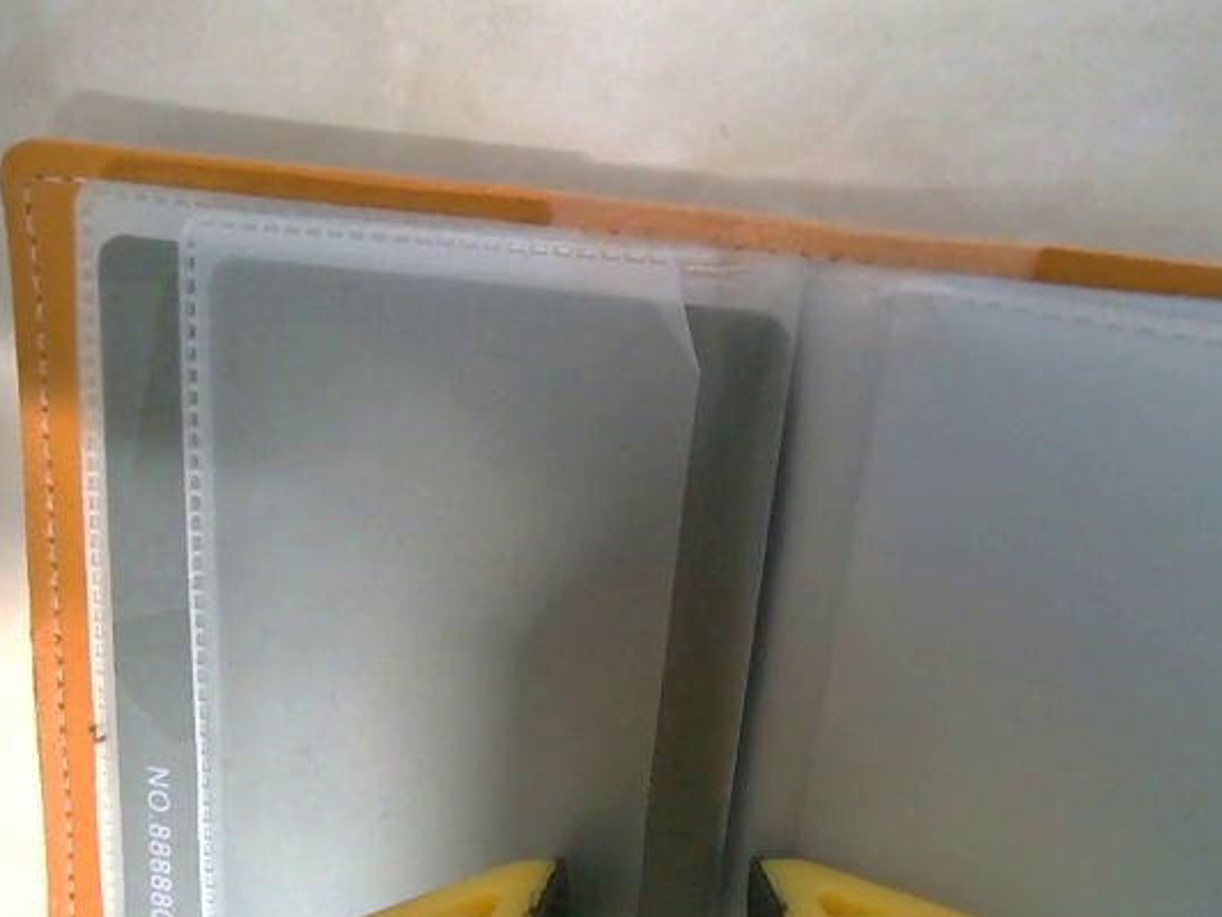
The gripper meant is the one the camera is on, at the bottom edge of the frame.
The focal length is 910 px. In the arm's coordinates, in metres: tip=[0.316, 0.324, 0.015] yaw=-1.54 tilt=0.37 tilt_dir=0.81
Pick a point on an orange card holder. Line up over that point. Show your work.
Orange card holder: pixel (49, 575)
Going straight down, the gripper lands at: (666, 897)
Gap right in the picture ≈ -0.075 m
Gap up in the picture ≈ 0.030 m
Picture right, in the arm's axes = (cos(yaw), sin(yaw)) = (cos(-1.54), sin(-1.54)) = (0.031, -1.000)
Picture up, in the arm's axes = (-sin(yaw), cos(yaw)) = (1.000, 0.031)
Move = gap right · picture right + gap up · picture up = -0.075 · (0.031, -1.000) + 0.030 · (1.000, 0.031) = (0.028, 0.076) m
Goal = tip + move = (0.316, 0.324) + (0.028, 0.076) = (0.344, 0.400) m
Distance to move = √(0.028² + 0.076²) = 0.081 m
Lined up already (within 0.02 m)? 0.081 ≥ 0.02, so no
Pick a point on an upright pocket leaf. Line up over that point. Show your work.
Upright pocket leaf: pixel (704, 692)
Going straight down, the gripper lands at: (666, 897)
Gap right in the picture ≈ 0.005 m
Gap up in the picture ≈ 0.022 m
Picture right, in the arm's axes = (cos(yaw), sin(yaw)) = (cos(-1.54), sin(-1.54)) = (0.031, -1.000)
Picture up, in the arm's axes = (-sin(yaw), cos(yaw)) = (1.000, 0.031)
Move = gap right · picture right + gap up · picture up = 0.005 · (0.031, -1.000) + 0.022 · (1.000, 0.031) = (0.022, -0.004) m
Goal = tip + move = (0.316, 0.324) + (0.022, -0.004) = (0.338, 0.320) m
Distance to move = √(0.022² + (-0.004)²) = 0.022 m
Lined up already (within 0.02 m)? 0.022 ≥ 0.02, so no
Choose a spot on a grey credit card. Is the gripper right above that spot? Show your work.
Grey credit card: pixel (152, 598)
Going straight down, the gripper lands at: (666, 897)
Gap right in the picture ≈ -0.058 m
Gap up in the picture ≈ 0.029 m
Picture right, in the arm's axes = (cos(yaw), sin(yaw)) = (cos(-1.54), sin(-1.54)) = (0.031, -1.000)
Picture up, in the arm's axes = (-sin(yaw), cos(yaw)) = (1.000, 0.031)
Move = gap right · picture right + gap up · picture up = -0.058 · (0.031, -1.000) + 0.029 · (1.000, 0.031) = (0.027, 0.059) m
Goal = tip + move = (0.316, 0.324) + (0.027, 0.059) = (0.343, 0.383) m
Distance to move = √(0.027² + 0.059²) = 0.065 m
Lined up (within 0.02 m)? 0.065 ≥ 0.02, so no
